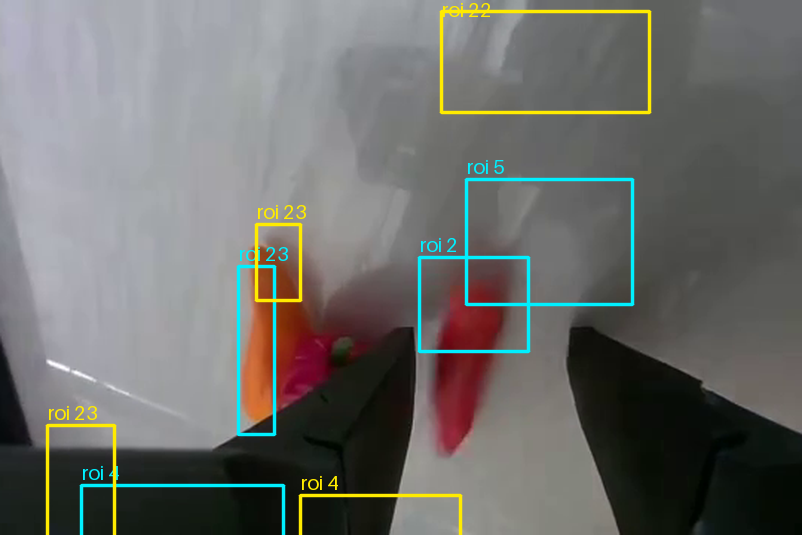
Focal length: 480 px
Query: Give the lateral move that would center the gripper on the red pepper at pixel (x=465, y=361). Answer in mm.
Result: 7 millimeters left
